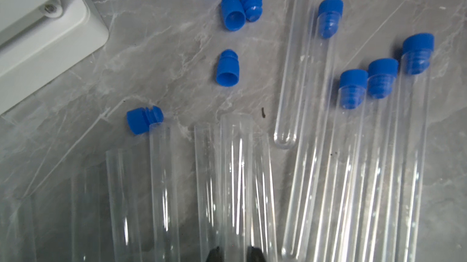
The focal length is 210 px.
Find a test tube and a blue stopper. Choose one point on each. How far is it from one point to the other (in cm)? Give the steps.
Test tube: at (317, 99), depth ≈ 13.9 cm
Blue stopper: at (382, 67), depth ≈ 12.6 cm
Gap across the image ≈ 3.9 cm
Depth gap = 13.9 - 12.6 = 1.3 cm
Total distance = √(gap across the image² + depth gap²) = √(3.9² + 1.3²) = 4.1 cm
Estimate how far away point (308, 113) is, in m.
0.14
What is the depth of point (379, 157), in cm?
13.0
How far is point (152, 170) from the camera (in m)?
0.14
